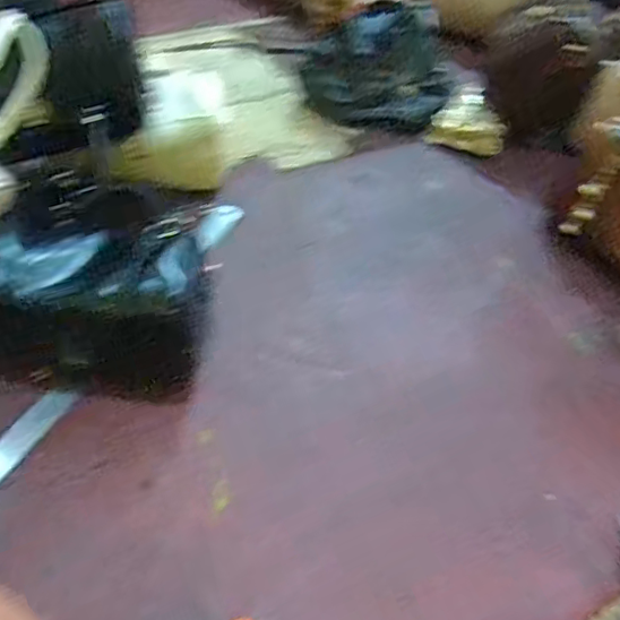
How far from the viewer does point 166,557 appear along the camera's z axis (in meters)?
0.551

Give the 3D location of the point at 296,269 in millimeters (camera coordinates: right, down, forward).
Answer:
(-16, -49, 800)

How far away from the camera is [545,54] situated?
3.199 feet

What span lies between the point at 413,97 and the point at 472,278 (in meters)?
0.335

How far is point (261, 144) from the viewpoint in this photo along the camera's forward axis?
0.958 meters

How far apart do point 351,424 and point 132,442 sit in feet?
0.722

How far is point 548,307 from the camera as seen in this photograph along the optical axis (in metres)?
0.799

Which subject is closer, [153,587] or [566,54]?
[153,587]

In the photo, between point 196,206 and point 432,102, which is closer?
point 196,206

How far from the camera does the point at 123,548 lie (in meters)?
0.542

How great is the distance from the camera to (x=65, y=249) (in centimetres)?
62.7

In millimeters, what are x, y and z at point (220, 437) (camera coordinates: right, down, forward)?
(-89, 126, 638)

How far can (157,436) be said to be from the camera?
1.968 feet

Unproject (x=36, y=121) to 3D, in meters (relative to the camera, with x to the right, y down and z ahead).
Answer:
(-0.275, -0.189, 0.651)

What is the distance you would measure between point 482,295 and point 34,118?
0.537 metres

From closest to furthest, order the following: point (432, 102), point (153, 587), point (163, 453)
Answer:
1. point (153, 587)
2. point (163, 453)
3. point (432, 102)

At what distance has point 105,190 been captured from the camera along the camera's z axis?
0.692 metres

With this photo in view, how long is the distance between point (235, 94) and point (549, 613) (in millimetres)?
840

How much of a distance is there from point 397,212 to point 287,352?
0.253 meters

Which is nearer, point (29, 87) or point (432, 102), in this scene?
point (29, 87)

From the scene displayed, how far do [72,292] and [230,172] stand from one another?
0.375 meters

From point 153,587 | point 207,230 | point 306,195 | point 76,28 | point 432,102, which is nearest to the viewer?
point 153,587

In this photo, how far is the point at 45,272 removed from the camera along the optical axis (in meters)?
0.605
